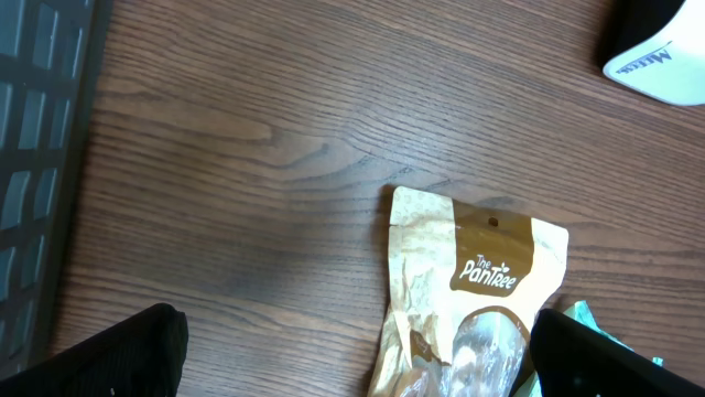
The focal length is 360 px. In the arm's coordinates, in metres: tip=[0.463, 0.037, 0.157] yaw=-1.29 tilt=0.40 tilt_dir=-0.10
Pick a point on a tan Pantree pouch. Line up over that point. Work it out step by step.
Tan Pantree pouch: pixel (478, 257)
Spot straight below the gripper: (317, 226)
Gap right in the image ≈ 0.103 m
Gap up in the image ≈ -0.015 m
Image right, in the arm's axes = (cos(yaw), sin(yaw)) = (cos(-1.29), sin(-1.29)) = (0.277, -0.961)
Image up, in the arm's axes = (-sin(yaw), cos(yaw)) = (0.961, 0.277)
Move = gap right × image right + gap up × image up = 0.103 × (0.277, -0.961) + (-0.015) × (0.961, 0.277) = (0.014, -0.103) m
Target = tip + move = (0.463, 0.037) + (0.014, -0.103) = (0.477, -0.066) m
Length of the move = √(0.014² + (-0.103)²) = 0.104 m
Already lined up (within 0.02 m)? 0.104 ≥ 0.02, so no
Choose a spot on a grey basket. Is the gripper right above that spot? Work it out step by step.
Grey basket: pixel (52, 29)
Spot straight below the gripper: (317, 226)
Gap right in the image ≈ -0.123 m
Gap up in the image ≈ 0.102 m
Image right, in the arm's axes = (cos(yaw), sin(yaw)) = (cos(-1.29), sin(-1.29)) = (0.277, -0.961)
Image up, in the arm's axes = (-sin(yaw), cos(yaw)) = (0.961, 0.277)
Move = gap right × image right + gap up × image up = -0.123 × (0.277, -0.961) + 0.102 × (0.961, 0.277) = (0.064, 0.146) m
Target = tip + move = (0.463, 0.037) + (0.064, 0.146) = (0.527, 0.183) m
Length of the move = √(0.064² + 0.146²) = 0.159 m
Lined up (within 0.02 m)? 0.159 ≥ 0.02, so no
